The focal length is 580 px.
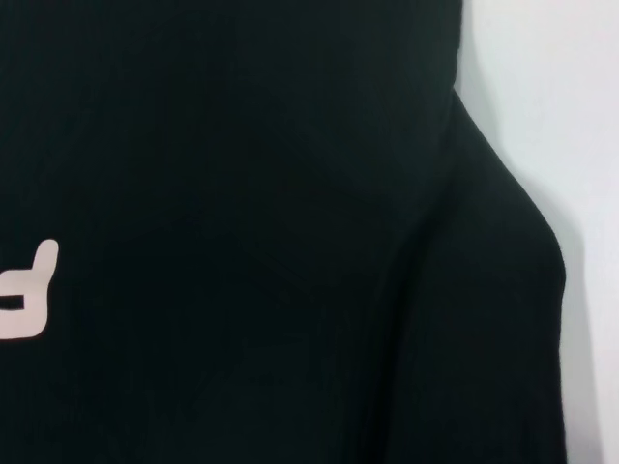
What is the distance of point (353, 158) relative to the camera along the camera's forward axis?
25.0 centimetres

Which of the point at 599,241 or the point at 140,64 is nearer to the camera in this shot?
the point at 599,241

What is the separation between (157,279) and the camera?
256 mm

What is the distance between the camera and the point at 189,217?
0.264m

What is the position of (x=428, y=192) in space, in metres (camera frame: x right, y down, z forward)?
(0.045, -0.016, 0.231)

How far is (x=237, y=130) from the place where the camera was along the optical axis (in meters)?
0.276

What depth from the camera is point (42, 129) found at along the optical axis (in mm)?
316

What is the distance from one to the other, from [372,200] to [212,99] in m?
0.104

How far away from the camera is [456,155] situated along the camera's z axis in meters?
0.235

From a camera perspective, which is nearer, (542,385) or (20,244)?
(542,385)

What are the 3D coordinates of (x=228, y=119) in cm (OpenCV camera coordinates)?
(-4.1, -5.4, 28.0)

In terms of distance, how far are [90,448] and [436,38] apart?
0.740 ft

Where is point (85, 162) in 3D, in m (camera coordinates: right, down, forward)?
(-0.116, -0.035, 0.297)

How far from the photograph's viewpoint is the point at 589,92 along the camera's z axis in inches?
9.15

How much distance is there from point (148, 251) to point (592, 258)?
0.594ft

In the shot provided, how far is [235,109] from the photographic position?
28.2cm

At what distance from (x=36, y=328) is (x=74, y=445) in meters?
0.058

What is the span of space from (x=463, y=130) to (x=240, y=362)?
12.9cm

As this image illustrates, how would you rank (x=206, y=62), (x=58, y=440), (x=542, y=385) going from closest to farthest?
1. (x=542, y=385)
2. (x=58, y=440)
3. (x=206, y=62)

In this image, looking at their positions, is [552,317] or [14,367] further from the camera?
[14,367]

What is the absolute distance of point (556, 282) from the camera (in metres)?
0.205

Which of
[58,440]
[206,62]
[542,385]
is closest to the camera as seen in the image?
[542,385]

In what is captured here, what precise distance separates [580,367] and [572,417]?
16mm
